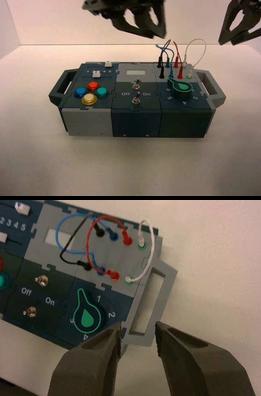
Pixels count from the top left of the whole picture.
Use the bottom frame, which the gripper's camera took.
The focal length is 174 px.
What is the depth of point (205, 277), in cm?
32.9
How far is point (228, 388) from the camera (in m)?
0.069
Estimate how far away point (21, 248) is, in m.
0.294
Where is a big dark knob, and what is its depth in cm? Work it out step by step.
Position in the image: (87, 318)
Edges: (74, 321), (94, 304)
Size in the image = √((94 − 74)² + (321 − 304)²) = 26 px
True size ≈ 3.9 cm
Depth = focal length × true size / size in the image = 174 × 3.9 / 26 = 26.1 cm
